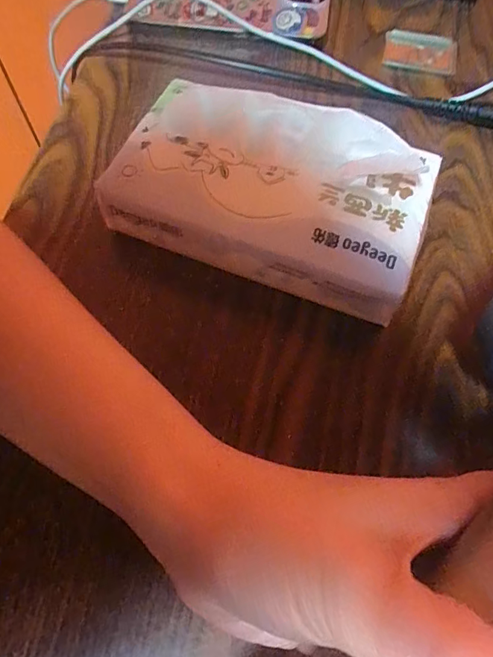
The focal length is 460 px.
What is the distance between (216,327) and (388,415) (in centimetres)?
9.1

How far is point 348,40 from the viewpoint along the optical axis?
1.042 ft

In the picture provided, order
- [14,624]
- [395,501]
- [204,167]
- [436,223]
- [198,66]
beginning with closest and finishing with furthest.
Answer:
[395,501], [14,624], [204,167], [436,223], [198,66]

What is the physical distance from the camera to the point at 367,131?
21.9 cm

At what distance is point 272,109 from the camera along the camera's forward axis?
0.718 feet

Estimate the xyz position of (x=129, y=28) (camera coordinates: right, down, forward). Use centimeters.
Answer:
(-7.5, -19.2, 29.1)

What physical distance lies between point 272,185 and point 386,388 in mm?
107

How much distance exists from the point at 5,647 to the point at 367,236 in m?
0.21

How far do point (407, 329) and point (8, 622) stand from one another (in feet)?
0.68

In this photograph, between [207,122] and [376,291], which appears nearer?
[376,291]

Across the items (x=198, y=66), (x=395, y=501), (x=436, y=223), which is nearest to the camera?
(x=395, y=501)

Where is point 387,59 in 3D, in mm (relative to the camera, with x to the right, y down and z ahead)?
(91, -173, 293)

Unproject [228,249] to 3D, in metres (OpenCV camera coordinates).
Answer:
(-0.009, -0.037, 0.211)

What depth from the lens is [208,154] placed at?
207 millimetres

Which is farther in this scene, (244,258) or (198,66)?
(198,66)

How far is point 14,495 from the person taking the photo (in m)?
0.19

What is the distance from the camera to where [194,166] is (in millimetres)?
205

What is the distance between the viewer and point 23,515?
184 millimetres

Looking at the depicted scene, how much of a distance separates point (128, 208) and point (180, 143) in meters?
0.04

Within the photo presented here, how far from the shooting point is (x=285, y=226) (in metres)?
0.20

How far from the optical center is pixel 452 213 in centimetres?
25.1

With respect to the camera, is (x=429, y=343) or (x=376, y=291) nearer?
(x=376, y=291)

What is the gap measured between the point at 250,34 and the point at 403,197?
0.536ft
